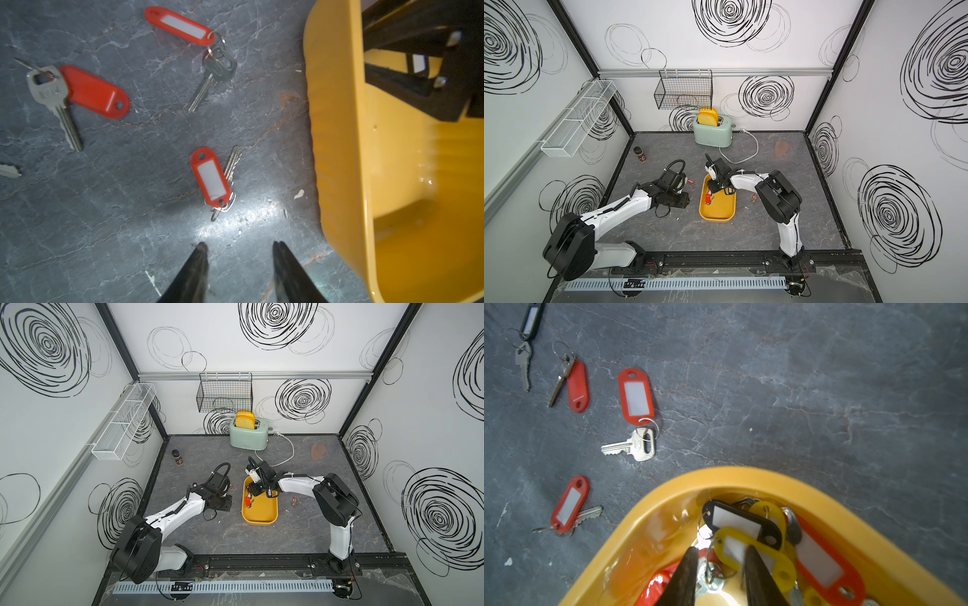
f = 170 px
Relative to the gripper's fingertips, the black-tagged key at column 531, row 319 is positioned 0.211 m left, 0.128 m up and 0.163 m forward.
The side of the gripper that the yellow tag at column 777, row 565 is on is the right.
